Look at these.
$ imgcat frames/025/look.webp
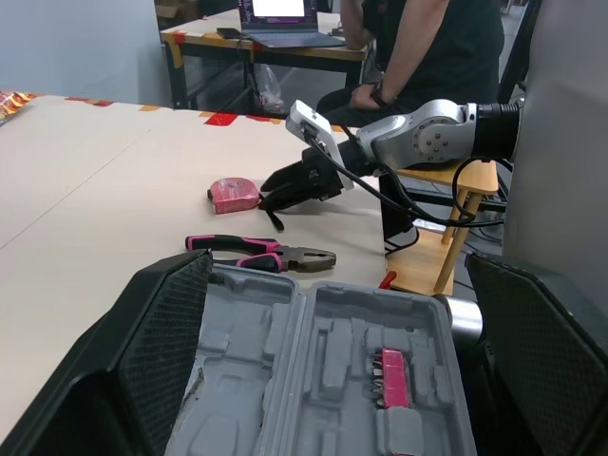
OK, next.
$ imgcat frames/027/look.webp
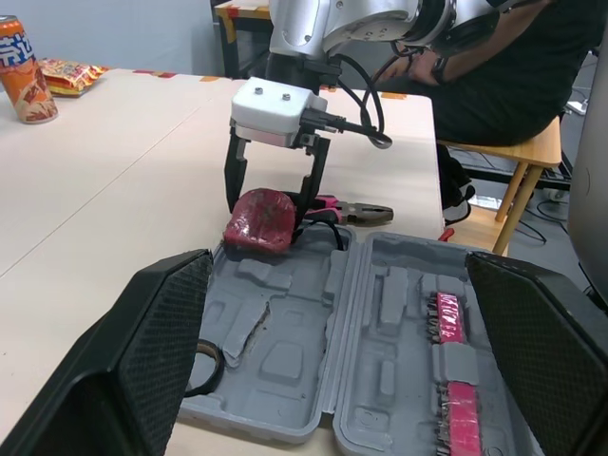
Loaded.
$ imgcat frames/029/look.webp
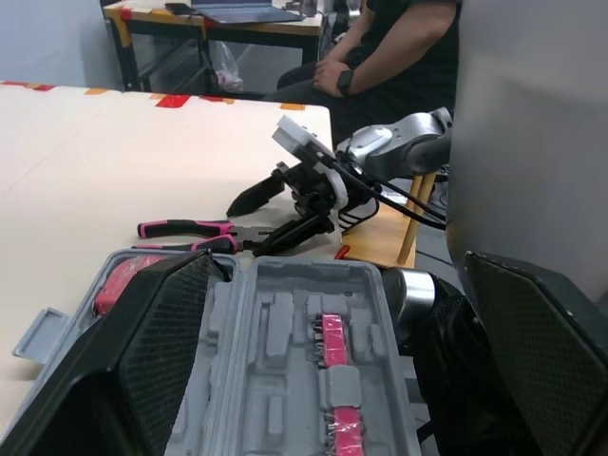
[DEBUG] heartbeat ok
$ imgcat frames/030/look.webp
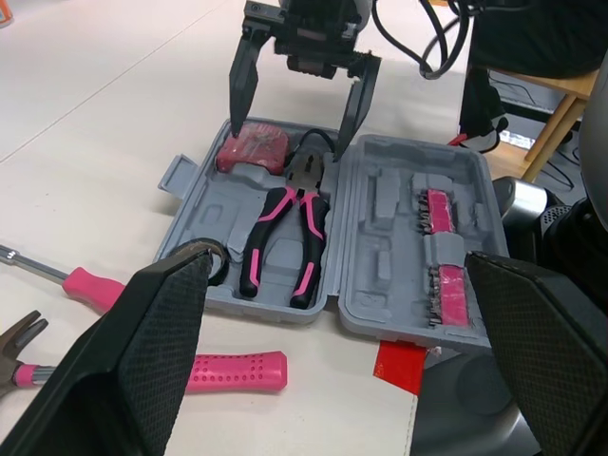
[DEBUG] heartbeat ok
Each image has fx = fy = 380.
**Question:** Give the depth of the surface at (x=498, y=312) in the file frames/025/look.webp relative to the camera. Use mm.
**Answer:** 86

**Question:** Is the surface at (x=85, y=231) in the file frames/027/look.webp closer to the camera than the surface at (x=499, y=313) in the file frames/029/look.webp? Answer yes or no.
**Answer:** no

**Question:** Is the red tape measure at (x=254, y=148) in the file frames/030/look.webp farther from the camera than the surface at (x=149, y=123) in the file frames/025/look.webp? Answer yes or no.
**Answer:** no

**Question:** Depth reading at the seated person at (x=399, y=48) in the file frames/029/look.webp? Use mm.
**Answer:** 843

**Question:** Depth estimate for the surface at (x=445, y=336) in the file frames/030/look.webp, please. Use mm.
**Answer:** 231

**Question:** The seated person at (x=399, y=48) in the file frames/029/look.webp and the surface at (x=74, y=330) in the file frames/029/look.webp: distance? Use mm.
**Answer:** 831

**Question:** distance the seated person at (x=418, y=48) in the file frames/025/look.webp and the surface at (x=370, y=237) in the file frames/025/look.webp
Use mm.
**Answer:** 709

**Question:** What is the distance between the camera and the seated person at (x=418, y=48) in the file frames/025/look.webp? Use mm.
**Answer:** 934

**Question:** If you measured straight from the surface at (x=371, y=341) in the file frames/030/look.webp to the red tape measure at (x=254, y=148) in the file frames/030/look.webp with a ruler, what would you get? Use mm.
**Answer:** 196

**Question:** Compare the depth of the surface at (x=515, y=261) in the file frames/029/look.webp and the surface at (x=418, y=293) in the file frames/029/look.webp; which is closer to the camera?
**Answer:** surface at (x=515, y=261) in the file frames/029/look.webp

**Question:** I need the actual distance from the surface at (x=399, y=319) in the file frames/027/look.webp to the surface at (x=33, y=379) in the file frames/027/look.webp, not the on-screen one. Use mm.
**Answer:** 266

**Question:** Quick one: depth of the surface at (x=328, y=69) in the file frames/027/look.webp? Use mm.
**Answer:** 308

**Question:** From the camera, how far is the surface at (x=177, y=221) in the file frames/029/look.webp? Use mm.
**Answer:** 395

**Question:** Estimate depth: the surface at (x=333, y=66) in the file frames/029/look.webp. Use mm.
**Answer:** 943

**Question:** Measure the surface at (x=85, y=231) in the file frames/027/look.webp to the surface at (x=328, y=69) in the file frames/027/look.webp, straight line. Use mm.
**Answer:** 290

